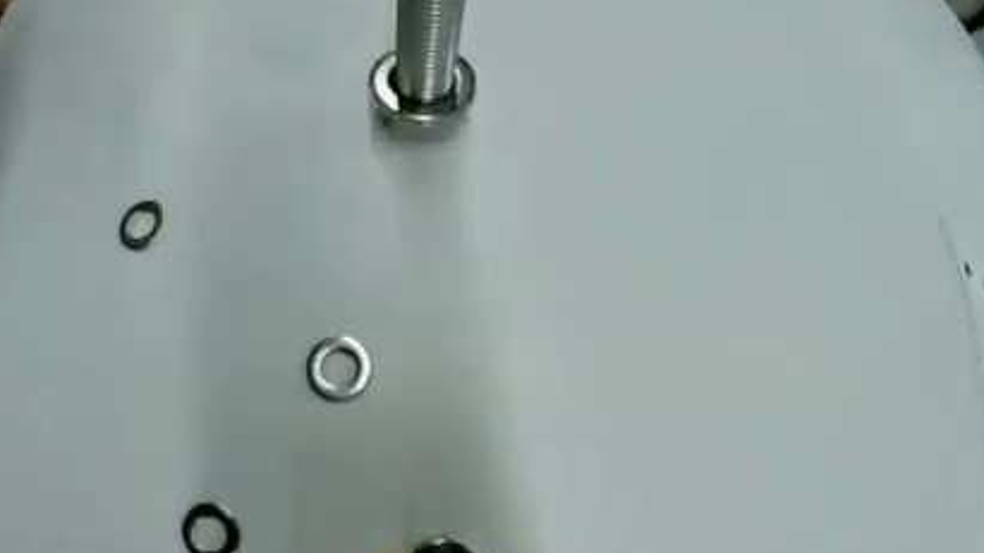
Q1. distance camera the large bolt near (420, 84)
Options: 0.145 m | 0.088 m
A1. 0.145 m

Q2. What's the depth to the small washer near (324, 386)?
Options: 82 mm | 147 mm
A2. 147 mm

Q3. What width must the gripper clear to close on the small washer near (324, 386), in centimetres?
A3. 1.9 cm

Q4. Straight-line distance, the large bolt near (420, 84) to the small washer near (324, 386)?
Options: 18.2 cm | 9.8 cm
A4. 9.8 cm

